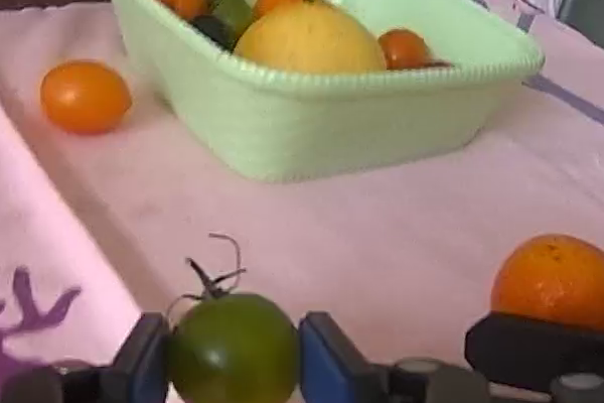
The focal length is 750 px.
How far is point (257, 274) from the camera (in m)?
0.24
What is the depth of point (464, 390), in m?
0.10
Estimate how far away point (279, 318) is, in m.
0.15
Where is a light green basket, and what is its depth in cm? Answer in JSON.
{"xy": [387, 111], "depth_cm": 28.2}
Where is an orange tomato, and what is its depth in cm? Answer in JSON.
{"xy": [87, 98], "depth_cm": 28.6}
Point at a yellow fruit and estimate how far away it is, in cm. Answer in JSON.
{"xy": [308, 37], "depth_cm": 27.7}
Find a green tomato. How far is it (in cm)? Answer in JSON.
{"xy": [230, 356], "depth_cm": 14.3}
